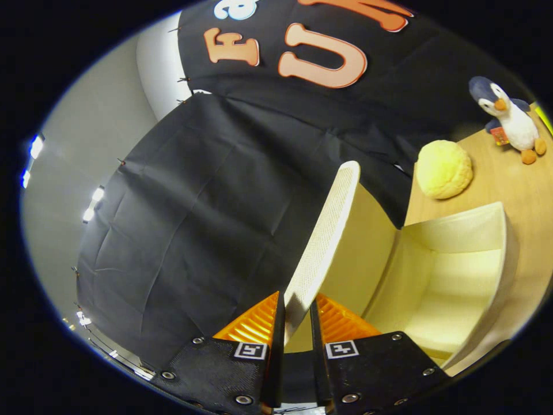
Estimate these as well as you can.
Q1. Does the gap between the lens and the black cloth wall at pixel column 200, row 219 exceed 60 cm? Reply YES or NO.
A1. YES

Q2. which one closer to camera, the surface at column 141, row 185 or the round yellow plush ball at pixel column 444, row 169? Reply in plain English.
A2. Of the surface at column 141, row 185 and the round yellow plush ball at pixel column 444, row 169, the shallower in depth is the round yellow plush ball at pixel column 444, row 169.

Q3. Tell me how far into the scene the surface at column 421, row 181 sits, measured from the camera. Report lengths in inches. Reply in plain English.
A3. Looking through the camera, the surface at column 421, row 181 is about 15.6 in away.

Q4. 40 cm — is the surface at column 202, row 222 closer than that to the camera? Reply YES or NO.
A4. NO

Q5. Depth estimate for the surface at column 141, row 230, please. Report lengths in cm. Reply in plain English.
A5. From the lens, the surface at column 141, row 230 is about 72.3 cm away.

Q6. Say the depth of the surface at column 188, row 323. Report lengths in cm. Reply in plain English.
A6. Along the camera's viewing axis, the surface at column 188, row 323 is 60.4 cm out.

